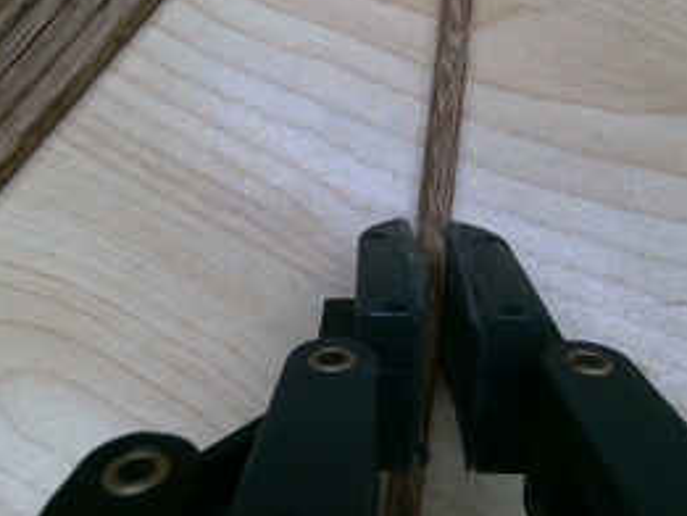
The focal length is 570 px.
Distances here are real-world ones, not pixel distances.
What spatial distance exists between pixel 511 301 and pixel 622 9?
0.098 m

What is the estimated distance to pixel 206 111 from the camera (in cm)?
12.8

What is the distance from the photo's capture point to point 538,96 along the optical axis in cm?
12.6

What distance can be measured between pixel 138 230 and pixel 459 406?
2.92 inches

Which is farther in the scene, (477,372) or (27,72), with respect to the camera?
(27,72)

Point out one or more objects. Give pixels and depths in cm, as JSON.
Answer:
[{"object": "thin wooden stick", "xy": [448, 96], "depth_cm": 12.7}]

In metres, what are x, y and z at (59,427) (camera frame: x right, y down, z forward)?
(-0.052, 0.031, 0.108)

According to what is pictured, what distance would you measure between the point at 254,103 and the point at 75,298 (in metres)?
0.055

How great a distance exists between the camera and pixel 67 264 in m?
0.118

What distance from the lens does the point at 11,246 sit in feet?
0.393

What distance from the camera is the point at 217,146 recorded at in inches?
4.94

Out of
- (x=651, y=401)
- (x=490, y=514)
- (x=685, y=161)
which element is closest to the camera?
(x=651, y=401)

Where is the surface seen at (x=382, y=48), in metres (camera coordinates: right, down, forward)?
(0.009, -0.049, 0.132)

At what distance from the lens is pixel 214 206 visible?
0.121m

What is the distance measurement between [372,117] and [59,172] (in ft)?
0.223

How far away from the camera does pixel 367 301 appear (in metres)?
0.077

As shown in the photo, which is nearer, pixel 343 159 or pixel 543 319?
pixel 543 319

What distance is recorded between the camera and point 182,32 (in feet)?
0.444
